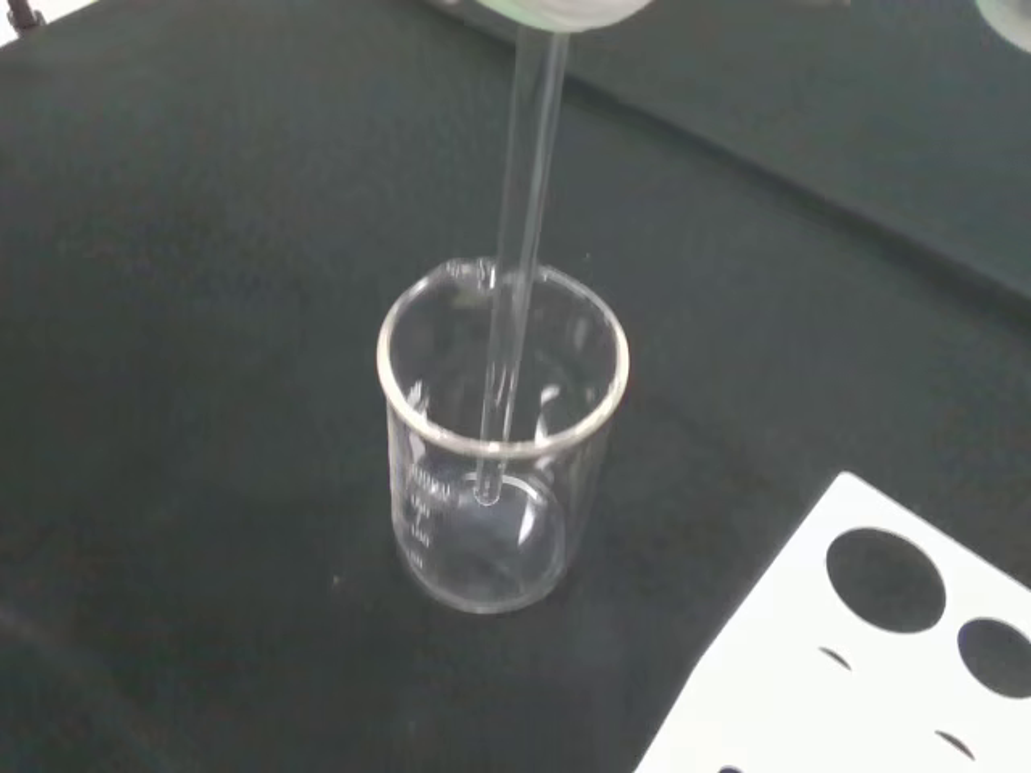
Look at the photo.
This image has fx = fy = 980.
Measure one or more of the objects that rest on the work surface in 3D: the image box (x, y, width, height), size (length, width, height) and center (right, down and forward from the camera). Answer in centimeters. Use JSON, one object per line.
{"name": "clear glass beaker", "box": [377, 259, 251, 355], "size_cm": [6.6, 6.5, 10.0], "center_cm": [-0.7, 2.2, 30.5]}

